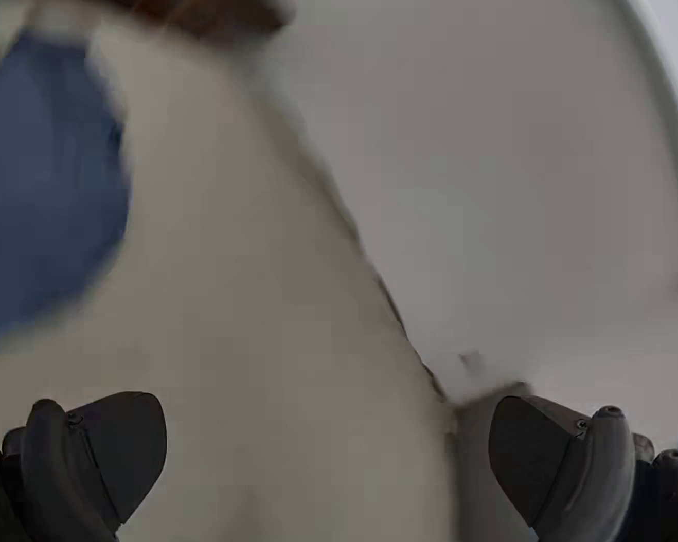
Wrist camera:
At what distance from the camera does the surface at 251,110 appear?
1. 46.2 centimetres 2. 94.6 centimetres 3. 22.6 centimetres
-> 2
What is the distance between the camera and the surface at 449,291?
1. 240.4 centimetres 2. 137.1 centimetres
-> 2
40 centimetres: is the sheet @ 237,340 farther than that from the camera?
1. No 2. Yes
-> 2
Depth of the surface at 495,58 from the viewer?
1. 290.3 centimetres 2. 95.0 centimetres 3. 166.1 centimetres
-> 2
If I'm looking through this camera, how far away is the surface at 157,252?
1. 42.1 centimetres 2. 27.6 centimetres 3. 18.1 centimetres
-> 1
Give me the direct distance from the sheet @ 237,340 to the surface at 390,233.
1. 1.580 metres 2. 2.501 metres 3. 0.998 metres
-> 3
